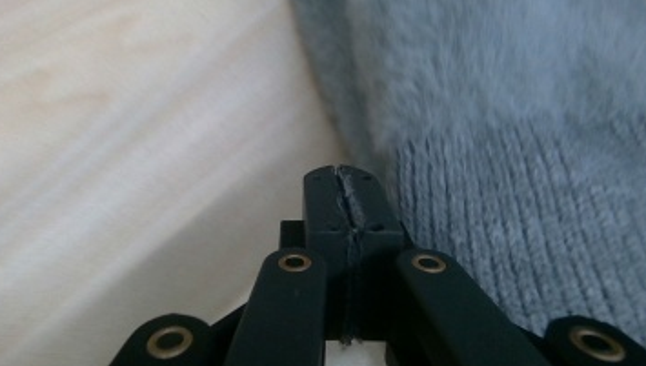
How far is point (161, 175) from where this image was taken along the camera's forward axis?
13.7 cm

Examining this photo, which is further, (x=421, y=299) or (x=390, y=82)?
(x=390, y=82)

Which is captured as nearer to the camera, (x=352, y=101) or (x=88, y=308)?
(x=88, y=308)

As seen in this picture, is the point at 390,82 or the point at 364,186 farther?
the point at 390,82

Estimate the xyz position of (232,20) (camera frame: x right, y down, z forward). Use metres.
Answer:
(-0.039, -0.069, 0.165)

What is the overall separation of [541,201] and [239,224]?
0.307 ft

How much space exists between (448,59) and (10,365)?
6.40 inches

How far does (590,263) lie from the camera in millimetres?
96

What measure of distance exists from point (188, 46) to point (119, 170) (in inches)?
2.27

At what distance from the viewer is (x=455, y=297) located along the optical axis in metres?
0.06

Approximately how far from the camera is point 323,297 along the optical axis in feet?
0.21

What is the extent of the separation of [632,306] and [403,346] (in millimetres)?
58

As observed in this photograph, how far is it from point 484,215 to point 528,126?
1.58 inches

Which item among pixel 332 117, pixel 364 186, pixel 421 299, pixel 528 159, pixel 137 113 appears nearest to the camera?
pixel 421 299

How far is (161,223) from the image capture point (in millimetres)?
133

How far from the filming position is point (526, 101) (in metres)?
0.13

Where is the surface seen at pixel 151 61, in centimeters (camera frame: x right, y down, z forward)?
(-6.7, -4.8, 15.0)

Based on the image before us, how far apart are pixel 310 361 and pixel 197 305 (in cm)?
8.9

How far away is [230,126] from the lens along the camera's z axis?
0.15 metres

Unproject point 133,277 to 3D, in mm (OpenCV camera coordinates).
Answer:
(-62, 31, 126)

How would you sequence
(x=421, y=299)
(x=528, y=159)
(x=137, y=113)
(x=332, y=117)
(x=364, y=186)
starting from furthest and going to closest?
(x=332, y=117)
(x=137, y=113)
(x=528, y=159)
(x=364, y=186)
(x=421, y=299)

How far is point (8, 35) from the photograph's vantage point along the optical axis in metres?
0.14

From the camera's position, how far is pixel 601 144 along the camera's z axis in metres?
0.12
